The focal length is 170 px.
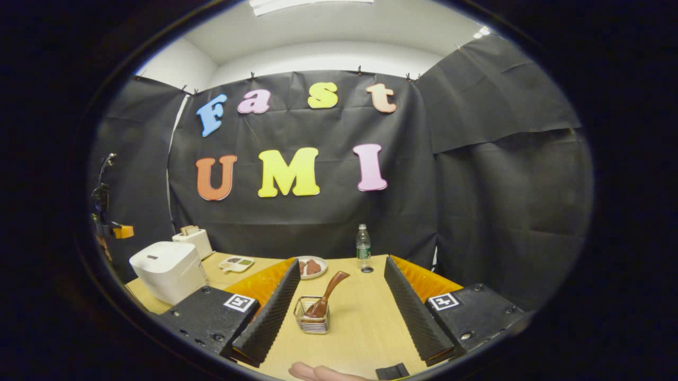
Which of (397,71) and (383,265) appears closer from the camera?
(383,265)

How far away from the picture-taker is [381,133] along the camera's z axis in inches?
35.83

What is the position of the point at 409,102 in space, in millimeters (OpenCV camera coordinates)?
(465, -695, 906)

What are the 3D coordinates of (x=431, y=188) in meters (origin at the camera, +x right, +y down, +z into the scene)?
(0.562, -0.042, 0.925)

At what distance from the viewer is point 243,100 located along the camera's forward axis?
0.830 m

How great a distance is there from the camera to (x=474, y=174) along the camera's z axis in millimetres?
627

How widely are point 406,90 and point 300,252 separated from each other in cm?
137.8

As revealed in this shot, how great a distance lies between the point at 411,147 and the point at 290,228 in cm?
87.4

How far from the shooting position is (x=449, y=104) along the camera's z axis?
2.246ft

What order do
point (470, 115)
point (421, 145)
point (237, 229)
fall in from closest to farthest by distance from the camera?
point (470, 115) < point (237, 229) < point (421, 145)

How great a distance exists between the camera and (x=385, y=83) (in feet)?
3.015

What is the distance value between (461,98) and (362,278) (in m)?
1.105

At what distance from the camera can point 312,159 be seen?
35.87 inches

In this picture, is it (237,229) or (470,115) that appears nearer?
(470,115)

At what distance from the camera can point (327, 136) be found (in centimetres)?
91.6

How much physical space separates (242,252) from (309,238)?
0.426 meters

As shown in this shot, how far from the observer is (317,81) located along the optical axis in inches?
34.69

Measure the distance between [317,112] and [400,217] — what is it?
2.811 feet

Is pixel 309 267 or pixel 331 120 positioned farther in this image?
pixel 331 120

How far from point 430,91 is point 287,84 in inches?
37.36

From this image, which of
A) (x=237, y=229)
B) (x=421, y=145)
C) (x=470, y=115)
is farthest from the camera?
(x=421, y=145)

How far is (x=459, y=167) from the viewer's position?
0.730 meters

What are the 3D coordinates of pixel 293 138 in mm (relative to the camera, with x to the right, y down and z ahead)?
(-260, -362, 900)
